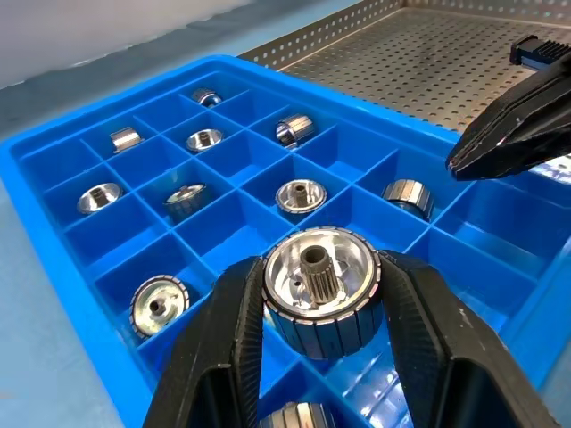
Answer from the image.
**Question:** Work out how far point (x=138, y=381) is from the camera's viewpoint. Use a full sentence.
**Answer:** From the viewpoint of this photo, point (x=138, y=381) is 0.126 metres away.

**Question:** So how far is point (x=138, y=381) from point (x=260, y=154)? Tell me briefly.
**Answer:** Going straight from point (x=138, y=381) to point (x=260, y=154) covers 0.201 metres.

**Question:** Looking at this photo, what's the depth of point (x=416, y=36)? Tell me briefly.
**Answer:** The depth of point (x=416, y=36) is 0.534 metres.

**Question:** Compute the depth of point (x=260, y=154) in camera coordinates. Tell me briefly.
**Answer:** The photo places point (x=260, y=154) at a depth of 0.291 metres.

